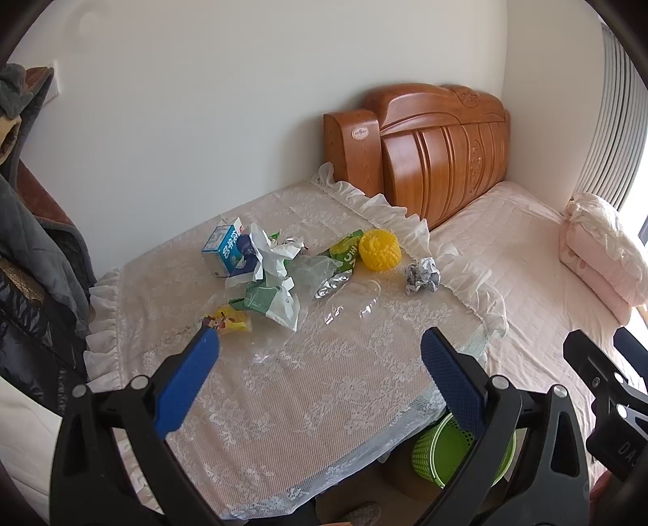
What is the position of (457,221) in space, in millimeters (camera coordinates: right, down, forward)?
(632, -197, 1015)

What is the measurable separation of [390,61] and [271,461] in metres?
1.00

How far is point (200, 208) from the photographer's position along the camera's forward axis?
56.6 centimetres

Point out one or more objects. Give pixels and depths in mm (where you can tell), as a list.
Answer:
- yellow foam fruit net (379, 247)
- blue-white milk carton (225, 251): 421 mm
- crumpled foil ball (423, 275): 376 mm
- lace-covered counter (284, 384)

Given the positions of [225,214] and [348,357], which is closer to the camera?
[348,357]

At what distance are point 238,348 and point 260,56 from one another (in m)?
0.61

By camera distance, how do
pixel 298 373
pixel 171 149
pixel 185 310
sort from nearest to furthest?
pixel 298 373, pixel 185 310, pixel 171 149

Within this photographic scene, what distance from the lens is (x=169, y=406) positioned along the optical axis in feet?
0.21

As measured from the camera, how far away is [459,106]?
755 millimetres

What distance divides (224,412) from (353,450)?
0.18 m

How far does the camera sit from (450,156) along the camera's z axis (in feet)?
2.64

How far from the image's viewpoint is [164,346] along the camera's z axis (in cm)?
34.5

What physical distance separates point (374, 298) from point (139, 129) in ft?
1.93

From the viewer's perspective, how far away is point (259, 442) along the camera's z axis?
0.824ft

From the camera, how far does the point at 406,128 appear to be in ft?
2.16

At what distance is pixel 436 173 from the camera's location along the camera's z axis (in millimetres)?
786

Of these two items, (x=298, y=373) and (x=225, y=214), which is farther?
(x=225, y=214)

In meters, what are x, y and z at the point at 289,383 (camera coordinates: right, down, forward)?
(-0.041, 0.162, 0.311)
